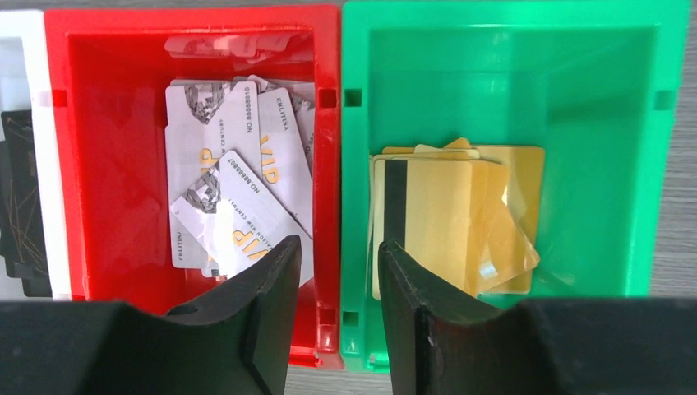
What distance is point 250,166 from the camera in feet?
0.653

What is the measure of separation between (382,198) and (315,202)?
6.5 centimetres

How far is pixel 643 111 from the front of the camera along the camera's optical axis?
13.0cm

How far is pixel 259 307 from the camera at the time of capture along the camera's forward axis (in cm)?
7.8

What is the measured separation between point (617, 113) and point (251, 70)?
0.569ft

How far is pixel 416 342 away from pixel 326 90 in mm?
96

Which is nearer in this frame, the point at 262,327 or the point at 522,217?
the point at 262,327

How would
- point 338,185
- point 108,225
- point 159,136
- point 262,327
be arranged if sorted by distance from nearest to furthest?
point 262,327
point 338,185
point 108,225
point 159,136

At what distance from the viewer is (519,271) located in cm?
20.5

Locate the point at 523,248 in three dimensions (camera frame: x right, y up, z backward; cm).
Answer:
(10.2, -2.6, -20.1)

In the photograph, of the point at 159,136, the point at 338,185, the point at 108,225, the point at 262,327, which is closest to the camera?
the point at 262,327

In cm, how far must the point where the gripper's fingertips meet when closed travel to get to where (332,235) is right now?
0.9

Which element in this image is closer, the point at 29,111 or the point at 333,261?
the point at 333,261

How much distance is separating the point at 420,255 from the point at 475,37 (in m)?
0.113

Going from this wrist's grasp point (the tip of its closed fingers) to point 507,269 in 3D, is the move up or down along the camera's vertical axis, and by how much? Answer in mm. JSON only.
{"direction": "down", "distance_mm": 21}

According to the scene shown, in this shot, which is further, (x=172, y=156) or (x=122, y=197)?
(x=172, y=156)

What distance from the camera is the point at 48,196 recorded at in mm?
151

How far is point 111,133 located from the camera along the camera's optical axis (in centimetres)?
16.4

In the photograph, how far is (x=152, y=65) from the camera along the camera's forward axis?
0.181 m

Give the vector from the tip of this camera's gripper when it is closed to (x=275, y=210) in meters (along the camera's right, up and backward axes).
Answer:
(-0.035, 0.013, -0.051)

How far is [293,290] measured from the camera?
0.410ft

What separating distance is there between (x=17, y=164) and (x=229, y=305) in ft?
0.737

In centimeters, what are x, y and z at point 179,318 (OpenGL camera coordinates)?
(-3.1, -2.2, -6.7)

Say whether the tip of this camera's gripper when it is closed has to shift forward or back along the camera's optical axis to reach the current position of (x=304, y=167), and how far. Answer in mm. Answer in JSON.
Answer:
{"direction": "forward", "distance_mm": 48}

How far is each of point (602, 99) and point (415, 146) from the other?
0.086m

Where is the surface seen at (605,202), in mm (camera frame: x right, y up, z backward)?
(110, 0, -149)

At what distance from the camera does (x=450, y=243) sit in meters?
0.198
